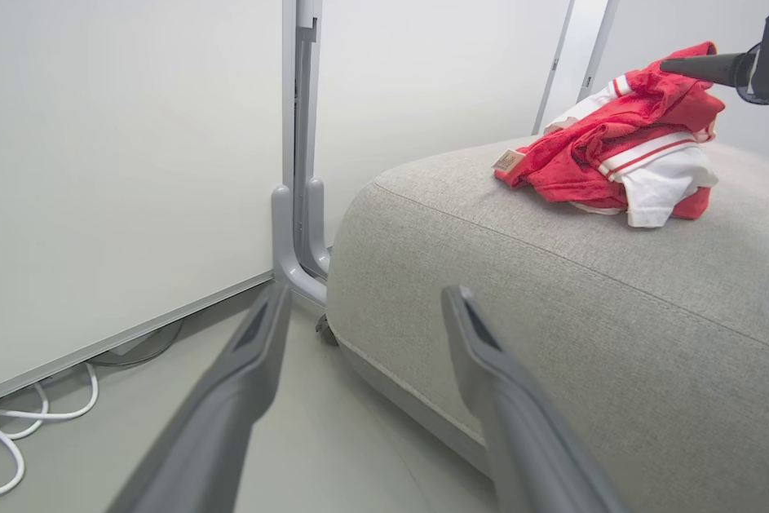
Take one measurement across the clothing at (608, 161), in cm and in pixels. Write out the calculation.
Real size: about 14.0 cm
Opposite edges: (593, 211), (637, 70)
Size in pixels = sqrt((637 - 593)^2 + (211 - 70)^2) = 148 px
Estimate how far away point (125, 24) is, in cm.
42.6
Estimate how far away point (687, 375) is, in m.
0.28
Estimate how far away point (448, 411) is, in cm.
44.1
